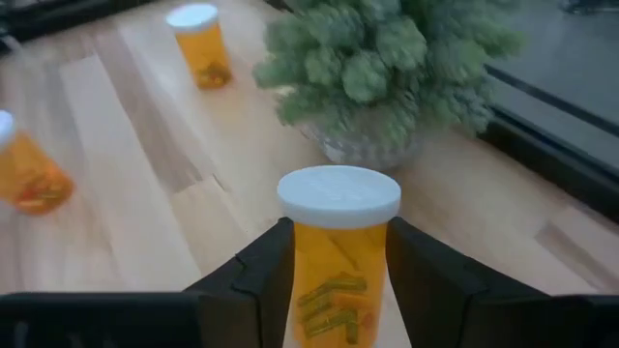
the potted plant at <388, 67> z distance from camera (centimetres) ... 14.0
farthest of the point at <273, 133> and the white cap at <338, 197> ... point at <273, 133>
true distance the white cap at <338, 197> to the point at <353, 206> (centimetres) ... 0.6
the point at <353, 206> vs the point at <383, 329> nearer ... point at <353, 206>
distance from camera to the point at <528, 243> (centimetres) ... 19.0
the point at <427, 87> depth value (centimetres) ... 16.0
